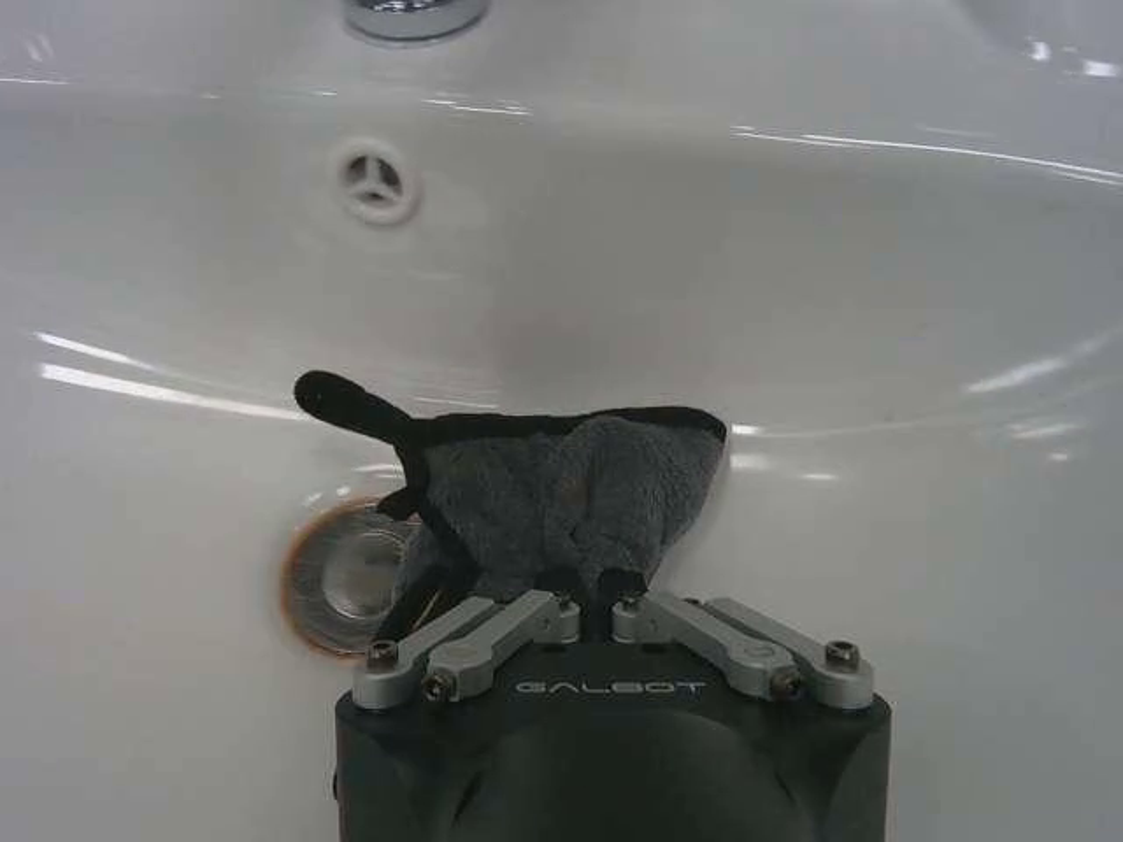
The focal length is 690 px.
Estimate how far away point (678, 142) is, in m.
0.21
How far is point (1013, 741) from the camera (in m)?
0.21
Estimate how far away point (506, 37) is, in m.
0.24
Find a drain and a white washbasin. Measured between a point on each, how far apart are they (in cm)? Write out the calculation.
Drain: pixel (376, 185), depth: about 23.6 cm
White washbasin: pixel (825, 223), depth: about 21.8 cm
Offset across the image: about 15.0 cm
Depth offset = 23.6 - 21.8 = 1.8 cm
Distance = sqrt(offset across the image^2 + depth offset^2) = sqrt(15.0^2 + 1.8^2) = 15.1 cm
